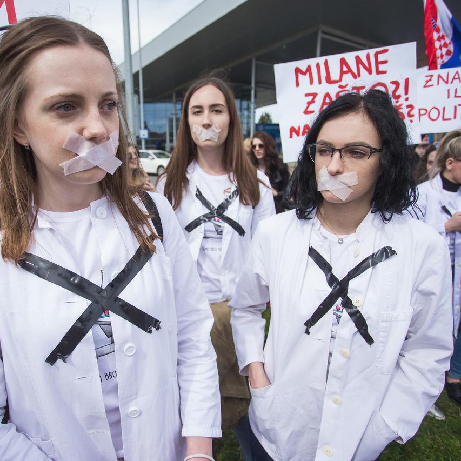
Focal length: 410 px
In the depth comparison of the white lab coat at pixel (356,366) and the white t-shirt under lab coat at pixel (101,329), the closer one is the white t-shirt under lab coat.
Of the pair the young woman with long blonde hair at pixel (218,221) and the black-framed eyeglasses at pixel (344,152), the one farther out is the young woman with long blonde hair.
The white lab coat at pixel (356,366) has a width of 43.3 cm.
Lengthwise, the black-framed eyeglasses at pixel (344,152) comes in at around 13.0 cm.
